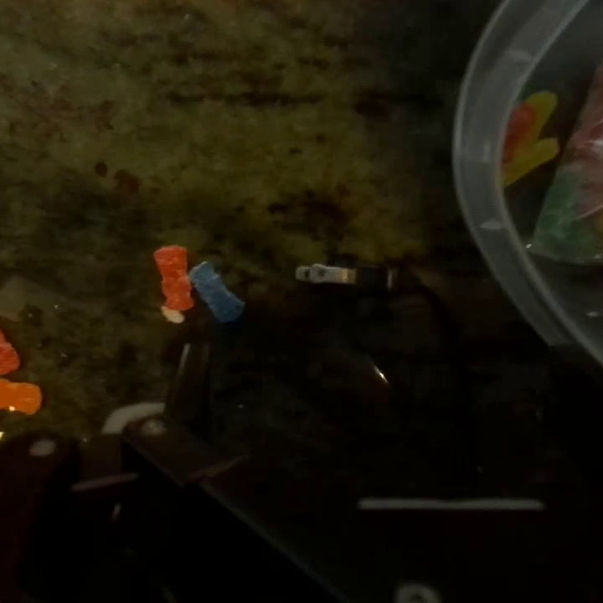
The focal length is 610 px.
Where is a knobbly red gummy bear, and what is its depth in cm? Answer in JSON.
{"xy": [173, 275], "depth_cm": 26.2}
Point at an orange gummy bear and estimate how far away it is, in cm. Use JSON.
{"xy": [7, 397], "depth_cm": 27.4}
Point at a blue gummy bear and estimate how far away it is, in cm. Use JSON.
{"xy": [218, 291], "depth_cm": 26.7}
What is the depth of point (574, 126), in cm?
24.7
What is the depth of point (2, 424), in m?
0.284
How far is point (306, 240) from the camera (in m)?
0.269
